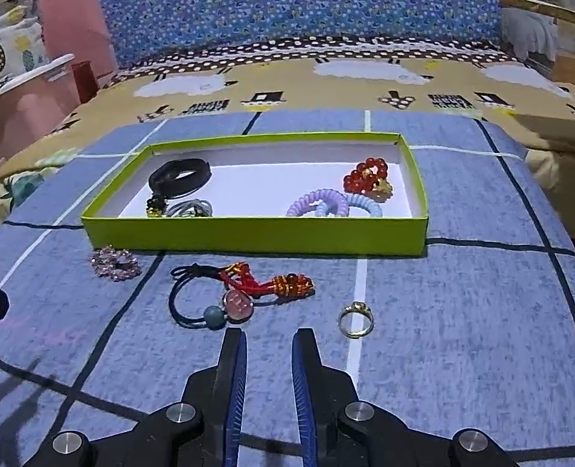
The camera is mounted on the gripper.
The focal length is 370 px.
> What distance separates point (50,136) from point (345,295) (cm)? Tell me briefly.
Point (345,295) lies at a distance from point (50,136) of about 92 cm.
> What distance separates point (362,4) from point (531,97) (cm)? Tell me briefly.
Point (531,97) lies at a distance from point (362,4) of about 78 cm.
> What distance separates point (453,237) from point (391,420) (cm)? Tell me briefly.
Point (391,420) lies at a distance from point (453,237) of about 23 cm.
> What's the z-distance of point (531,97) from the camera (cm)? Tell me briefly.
Looking through the camera, point (531,97) is about 77 cm away.
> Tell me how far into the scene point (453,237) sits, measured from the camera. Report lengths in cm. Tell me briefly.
The camera sees point (453,237) at a depth of 27 cm.
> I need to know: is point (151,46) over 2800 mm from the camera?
No
